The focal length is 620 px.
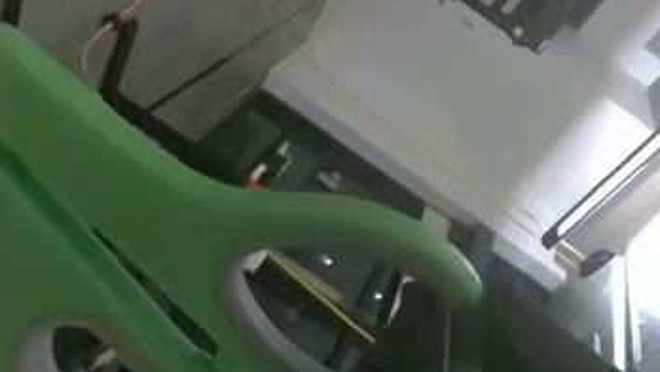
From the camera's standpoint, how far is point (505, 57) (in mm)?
3982

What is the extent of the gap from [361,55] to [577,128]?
64.29 inches

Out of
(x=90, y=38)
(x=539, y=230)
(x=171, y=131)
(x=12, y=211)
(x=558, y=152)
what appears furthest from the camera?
(x=539, y=230)

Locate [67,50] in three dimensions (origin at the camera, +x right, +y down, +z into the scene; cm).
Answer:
(-91.9, -47.7, 228.1)

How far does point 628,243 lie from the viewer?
3.805 m

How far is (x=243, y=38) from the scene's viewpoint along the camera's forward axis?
3931mm

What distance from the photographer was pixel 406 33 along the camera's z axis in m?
4.298

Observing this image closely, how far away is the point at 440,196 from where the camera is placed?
15.295ft

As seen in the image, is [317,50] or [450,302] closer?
[450,302]

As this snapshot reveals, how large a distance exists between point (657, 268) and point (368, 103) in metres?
2.333

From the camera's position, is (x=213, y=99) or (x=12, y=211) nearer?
(x=12, y=211)

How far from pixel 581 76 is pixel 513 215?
3.666 feet

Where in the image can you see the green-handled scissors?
[164,270]

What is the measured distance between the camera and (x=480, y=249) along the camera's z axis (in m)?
4.632

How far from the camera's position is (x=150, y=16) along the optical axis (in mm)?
2664

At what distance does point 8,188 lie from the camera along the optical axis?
0.120 m

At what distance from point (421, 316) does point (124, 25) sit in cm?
264.2

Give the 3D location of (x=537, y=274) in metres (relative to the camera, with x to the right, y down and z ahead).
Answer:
(1.555, 0.657, 4.441)
